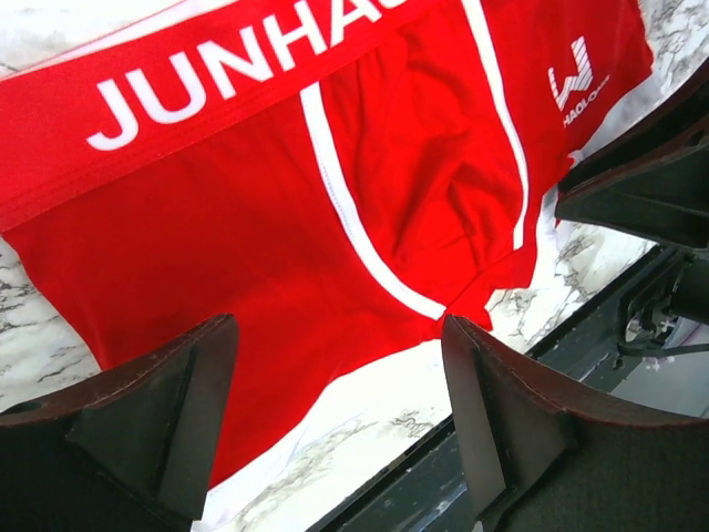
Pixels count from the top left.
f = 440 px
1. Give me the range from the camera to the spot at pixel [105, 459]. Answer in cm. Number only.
7
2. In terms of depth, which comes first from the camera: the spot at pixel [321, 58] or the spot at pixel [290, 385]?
spot at pixel [321, 58]
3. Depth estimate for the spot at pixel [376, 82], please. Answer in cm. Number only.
18
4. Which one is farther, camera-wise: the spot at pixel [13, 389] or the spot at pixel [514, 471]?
spot at pixel [13, 389]
